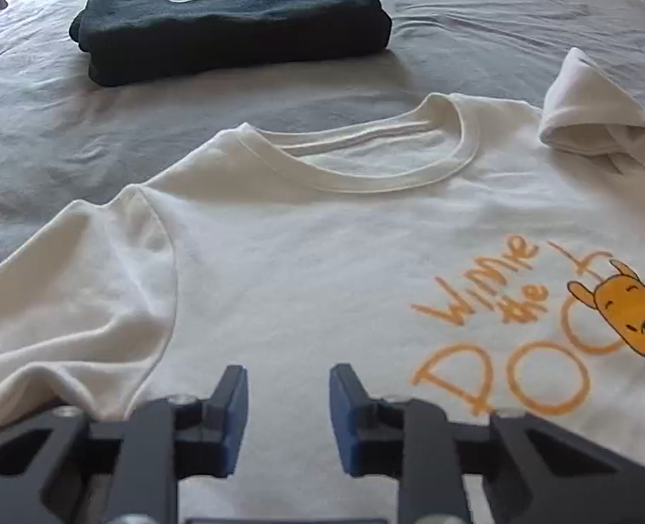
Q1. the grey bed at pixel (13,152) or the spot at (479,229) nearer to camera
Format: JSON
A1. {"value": "spot at (479,229)"}

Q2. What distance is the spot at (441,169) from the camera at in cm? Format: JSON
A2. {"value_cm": 30.0}

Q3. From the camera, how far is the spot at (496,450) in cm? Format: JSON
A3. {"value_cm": 8.9}

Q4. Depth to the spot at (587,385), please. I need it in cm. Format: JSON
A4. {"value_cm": 19.1}

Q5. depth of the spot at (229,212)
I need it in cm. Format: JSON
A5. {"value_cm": 26.7}

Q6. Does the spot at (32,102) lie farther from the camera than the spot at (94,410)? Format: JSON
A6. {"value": true}

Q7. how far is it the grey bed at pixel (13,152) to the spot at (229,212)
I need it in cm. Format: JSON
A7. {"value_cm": 17.4}

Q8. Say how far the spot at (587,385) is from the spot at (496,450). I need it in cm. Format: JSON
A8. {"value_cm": 12.8}

